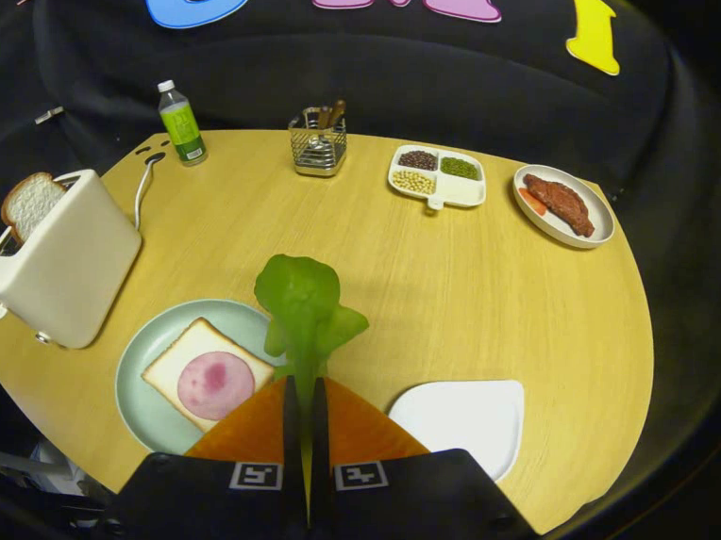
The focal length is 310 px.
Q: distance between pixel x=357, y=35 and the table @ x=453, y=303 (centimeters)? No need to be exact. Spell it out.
fifty-eight centimetres
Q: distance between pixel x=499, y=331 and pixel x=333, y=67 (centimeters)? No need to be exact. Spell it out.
sixty-two centimetres
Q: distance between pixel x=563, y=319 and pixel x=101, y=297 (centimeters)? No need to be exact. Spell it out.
sixty centimetres
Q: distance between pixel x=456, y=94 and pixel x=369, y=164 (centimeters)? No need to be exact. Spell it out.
twenty-seven centimetres
